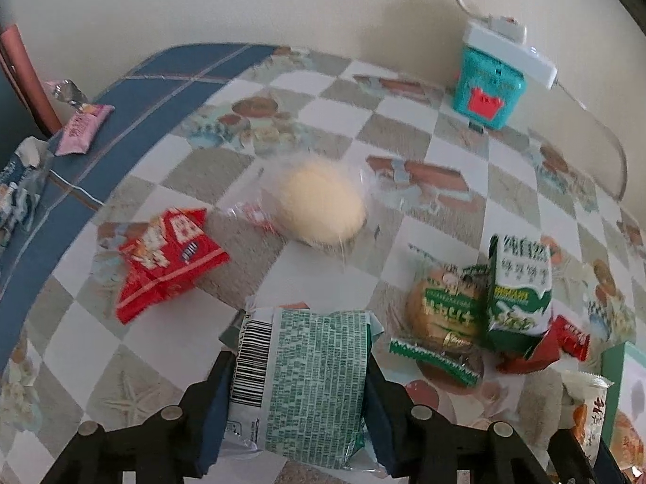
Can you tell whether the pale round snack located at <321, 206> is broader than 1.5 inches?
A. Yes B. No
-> A
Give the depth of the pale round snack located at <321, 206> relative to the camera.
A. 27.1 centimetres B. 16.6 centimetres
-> B
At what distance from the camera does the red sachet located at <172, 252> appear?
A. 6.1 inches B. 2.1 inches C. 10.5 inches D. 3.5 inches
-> A
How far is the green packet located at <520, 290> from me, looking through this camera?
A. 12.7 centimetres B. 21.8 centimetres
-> A
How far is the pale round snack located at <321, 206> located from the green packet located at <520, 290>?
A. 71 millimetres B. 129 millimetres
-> B
